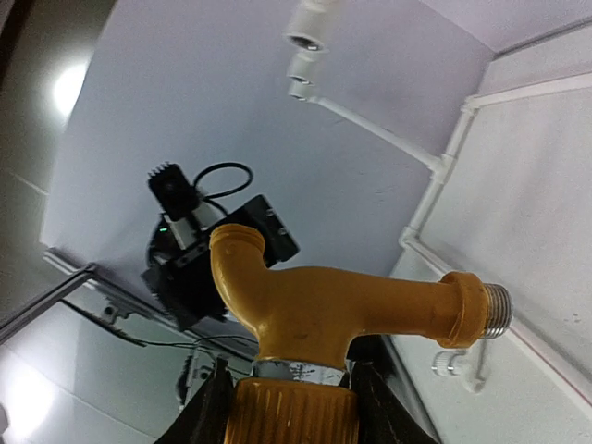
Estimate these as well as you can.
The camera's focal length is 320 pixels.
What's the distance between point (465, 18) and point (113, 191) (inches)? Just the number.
39.4
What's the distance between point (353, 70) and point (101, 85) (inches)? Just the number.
25.1
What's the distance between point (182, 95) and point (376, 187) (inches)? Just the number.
20.3
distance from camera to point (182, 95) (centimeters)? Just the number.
68.9
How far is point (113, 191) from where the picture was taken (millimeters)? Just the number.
736
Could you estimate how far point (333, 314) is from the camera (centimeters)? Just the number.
9.0
